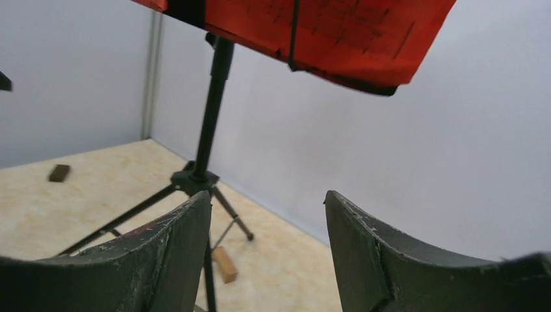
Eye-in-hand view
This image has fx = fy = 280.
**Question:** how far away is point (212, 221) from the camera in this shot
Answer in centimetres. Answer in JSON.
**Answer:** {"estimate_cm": 69.6}

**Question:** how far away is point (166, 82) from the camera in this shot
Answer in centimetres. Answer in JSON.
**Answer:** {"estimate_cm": 93.4}

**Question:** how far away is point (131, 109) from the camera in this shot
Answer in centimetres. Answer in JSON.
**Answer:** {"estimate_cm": 94.4}

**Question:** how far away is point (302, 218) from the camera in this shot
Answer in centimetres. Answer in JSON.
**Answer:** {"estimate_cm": 79.3}

